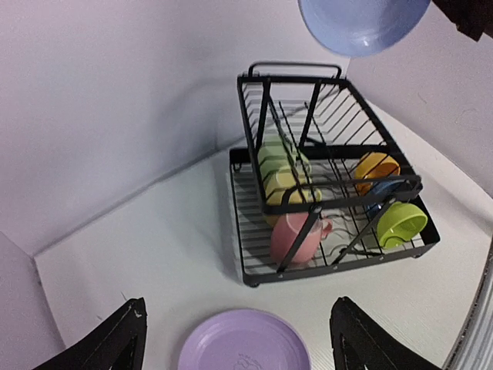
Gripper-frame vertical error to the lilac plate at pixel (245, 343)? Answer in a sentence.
In the gripper's frame, the lilac plate sits relative to its pointing line, up or down, at 11.5 inches down.
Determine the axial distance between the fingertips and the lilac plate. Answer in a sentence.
Moving straight along its axis, the tool tip reaches the level of the lilac plate after 6.0 inches.
